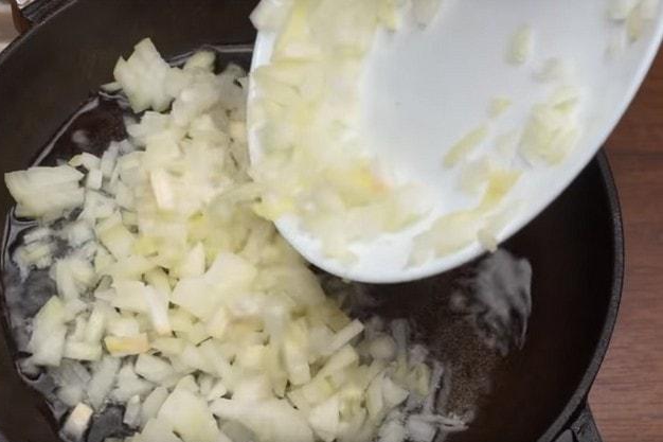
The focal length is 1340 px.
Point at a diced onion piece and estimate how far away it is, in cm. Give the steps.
Pixel: (48, 334)
Opposite edges: (42, 365), (54, 296)
Apparent size = sqrt((54 - 42)**2 + (365 - 296)**2) = 70 px
Physical size ~ 2.4 cm
Depth = focal length * physical size / apparent size = 1340 * 2.4 / 70 = 45.9 cm
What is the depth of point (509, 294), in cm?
47.7
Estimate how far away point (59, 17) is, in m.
0.484
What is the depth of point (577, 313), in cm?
45.6
